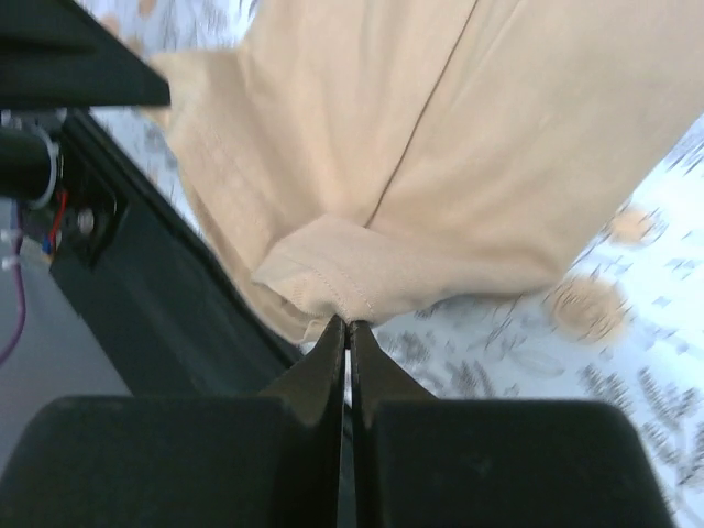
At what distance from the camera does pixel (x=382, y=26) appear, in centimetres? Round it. 22 cm
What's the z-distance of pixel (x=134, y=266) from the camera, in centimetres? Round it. 33 cm
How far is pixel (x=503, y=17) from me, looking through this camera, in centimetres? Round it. 19 cm
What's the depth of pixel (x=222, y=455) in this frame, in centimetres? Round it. 3 cm
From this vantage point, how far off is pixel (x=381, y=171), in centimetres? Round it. 22 cm
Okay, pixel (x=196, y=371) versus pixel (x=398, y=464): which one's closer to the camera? Pixel (x=398, y=464)
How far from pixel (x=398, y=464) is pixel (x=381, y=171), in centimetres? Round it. 20 cm
